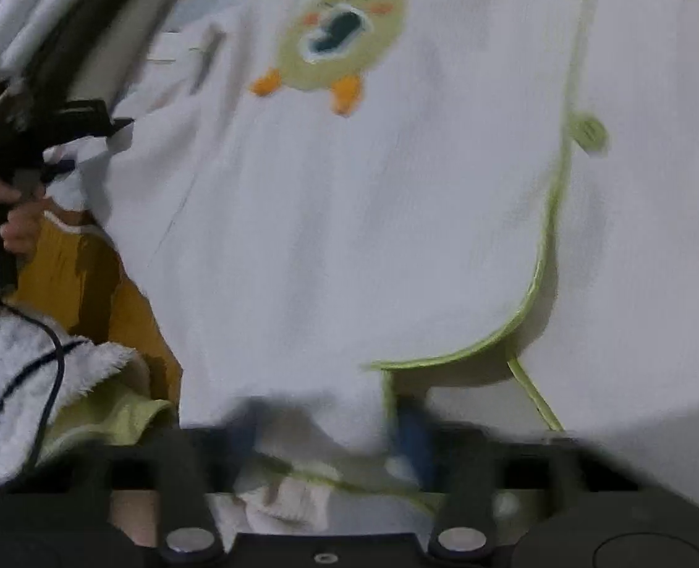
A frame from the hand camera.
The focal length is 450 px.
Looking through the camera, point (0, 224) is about 27.1 cm away.
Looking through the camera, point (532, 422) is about 13.5 cm away.
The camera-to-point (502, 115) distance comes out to 16.9 cm.
